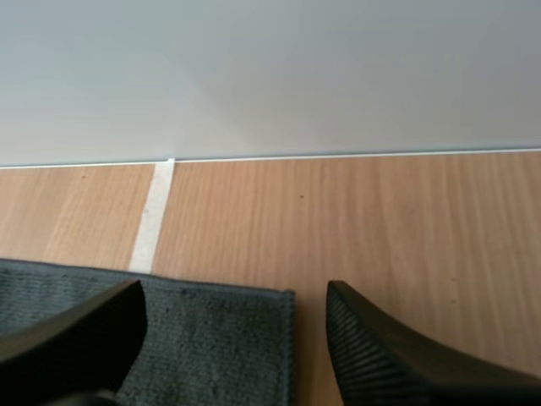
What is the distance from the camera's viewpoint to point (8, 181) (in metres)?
0.189

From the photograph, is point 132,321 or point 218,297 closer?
point 132,321

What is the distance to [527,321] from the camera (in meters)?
0.102

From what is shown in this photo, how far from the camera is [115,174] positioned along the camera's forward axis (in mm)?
168

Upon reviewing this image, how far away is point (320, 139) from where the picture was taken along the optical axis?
0.133m

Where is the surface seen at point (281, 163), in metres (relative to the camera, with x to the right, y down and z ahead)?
(0.003, -0.019, 0.144)

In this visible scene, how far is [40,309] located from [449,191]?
185mm

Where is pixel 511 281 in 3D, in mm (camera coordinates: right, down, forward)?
(78, 25, 107)

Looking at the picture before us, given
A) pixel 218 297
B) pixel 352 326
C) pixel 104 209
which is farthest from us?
pixel 104 209

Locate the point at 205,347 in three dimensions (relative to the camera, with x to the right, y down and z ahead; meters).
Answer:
(-0.026, 0.054, 0.126)

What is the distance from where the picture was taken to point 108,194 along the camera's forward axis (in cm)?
16.5

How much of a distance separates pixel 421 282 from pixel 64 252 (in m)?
0.161

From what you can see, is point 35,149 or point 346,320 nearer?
point 346,320

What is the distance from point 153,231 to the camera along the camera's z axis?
0.150 meters

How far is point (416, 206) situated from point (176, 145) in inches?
4.19

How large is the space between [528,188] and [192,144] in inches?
5.24

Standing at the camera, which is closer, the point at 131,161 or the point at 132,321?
the point at 132,321

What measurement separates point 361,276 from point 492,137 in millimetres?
70

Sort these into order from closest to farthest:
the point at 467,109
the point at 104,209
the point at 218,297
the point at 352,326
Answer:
the point at 352,326
the point at 467,109
the point at 218,297
the point at 104,209

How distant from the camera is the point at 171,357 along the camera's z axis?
0.419 ft

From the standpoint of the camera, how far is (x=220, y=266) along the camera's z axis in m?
0.136

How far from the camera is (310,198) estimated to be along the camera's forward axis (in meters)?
0.135

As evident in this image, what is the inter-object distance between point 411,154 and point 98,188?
0.496 ft
